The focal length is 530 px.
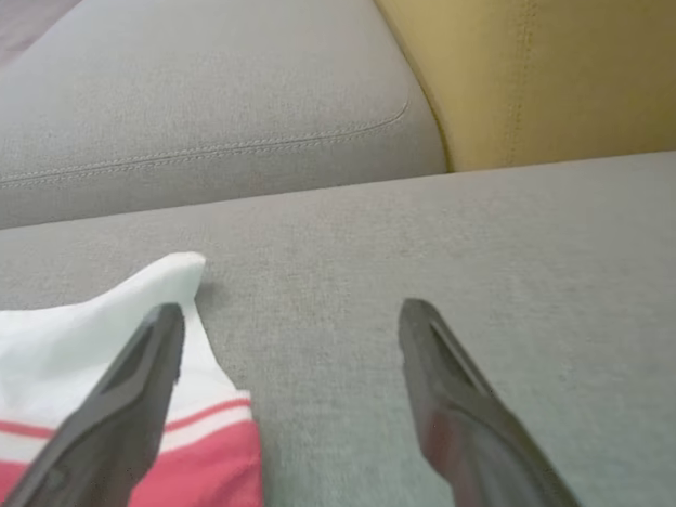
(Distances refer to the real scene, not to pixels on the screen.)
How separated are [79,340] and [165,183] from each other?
0.976 feet

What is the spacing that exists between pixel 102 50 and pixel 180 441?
0.61m

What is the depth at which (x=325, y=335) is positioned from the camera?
22.3 centimetres

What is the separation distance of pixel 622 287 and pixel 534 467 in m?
0.19

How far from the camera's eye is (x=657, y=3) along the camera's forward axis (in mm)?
379

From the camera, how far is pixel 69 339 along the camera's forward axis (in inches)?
8.19

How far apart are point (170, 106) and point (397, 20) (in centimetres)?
34.8

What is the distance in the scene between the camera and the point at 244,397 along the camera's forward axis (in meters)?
0.18

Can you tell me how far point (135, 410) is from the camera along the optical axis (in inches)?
3.09

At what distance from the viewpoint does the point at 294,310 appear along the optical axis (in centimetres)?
23.7

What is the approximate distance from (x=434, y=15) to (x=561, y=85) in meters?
0.18

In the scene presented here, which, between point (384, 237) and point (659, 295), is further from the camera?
point (384, 237)

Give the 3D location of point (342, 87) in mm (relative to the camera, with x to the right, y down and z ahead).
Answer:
(3, -162, 530)

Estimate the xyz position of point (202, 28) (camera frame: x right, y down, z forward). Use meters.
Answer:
(-0.173, -0.285, 0.673)

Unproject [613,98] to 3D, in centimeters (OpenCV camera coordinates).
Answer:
(20.3, -11.5, 41.9)

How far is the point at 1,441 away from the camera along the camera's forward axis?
17.7 centimetres

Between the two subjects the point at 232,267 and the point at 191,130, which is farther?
the point at 191,130

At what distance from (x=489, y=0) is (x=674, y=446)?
1.151ft

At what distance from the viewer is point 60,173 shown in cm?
48.2

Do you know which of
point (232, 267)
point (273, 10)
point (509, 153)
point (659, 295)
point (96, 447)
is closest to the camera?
point (96, 447)

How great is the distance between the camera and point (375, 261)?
10.35 inches

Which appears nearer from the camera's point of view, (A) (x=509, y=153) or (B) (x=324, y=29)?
(A) (x=509, y=153)

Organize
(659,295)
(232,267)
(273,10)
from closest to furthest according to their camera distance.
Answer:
(659,295) < (232,267) < (273,10)
